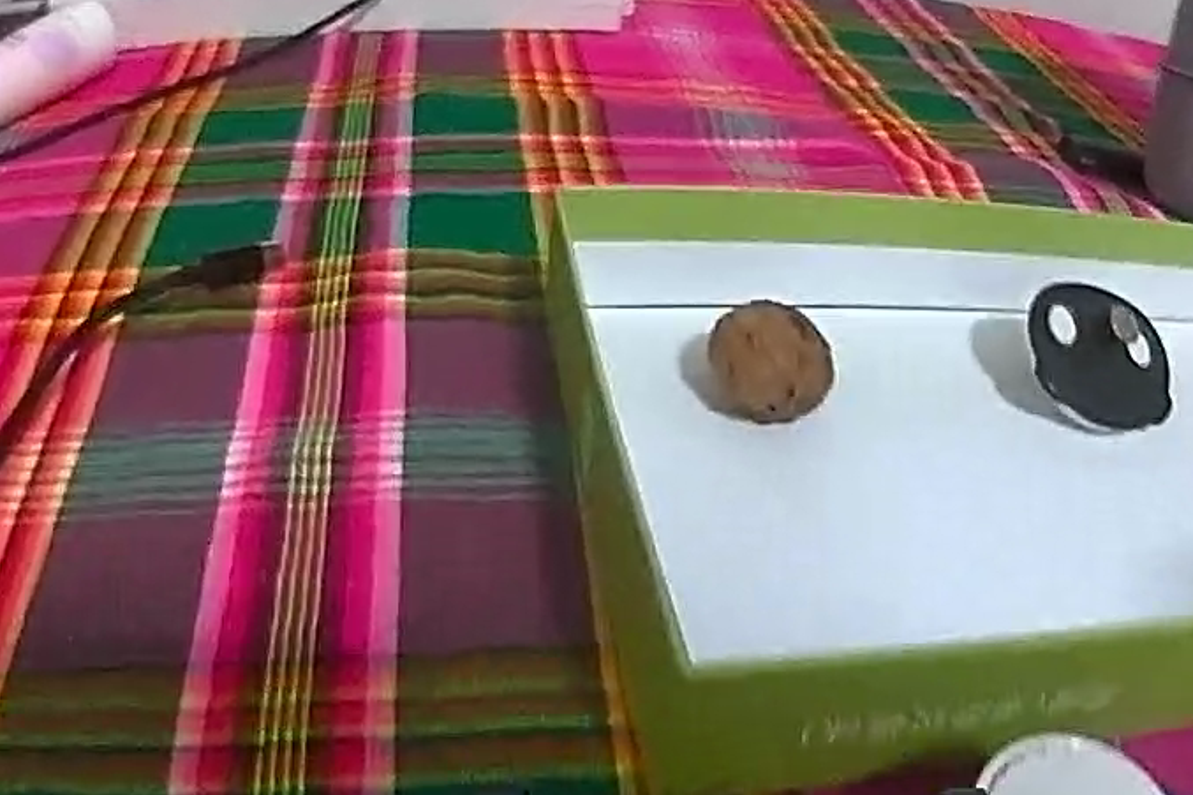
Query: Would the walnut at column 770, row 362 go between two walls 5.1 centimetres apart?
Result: Yes
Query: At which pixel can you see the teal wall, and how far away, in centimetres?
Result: Not found
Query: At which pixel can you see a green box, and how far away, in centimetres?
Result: column 908, row 705, 17 centimetres
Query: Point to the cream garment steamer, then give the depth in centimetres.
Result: Not in this picture
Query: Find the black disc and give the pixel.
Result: column 1096, row 356
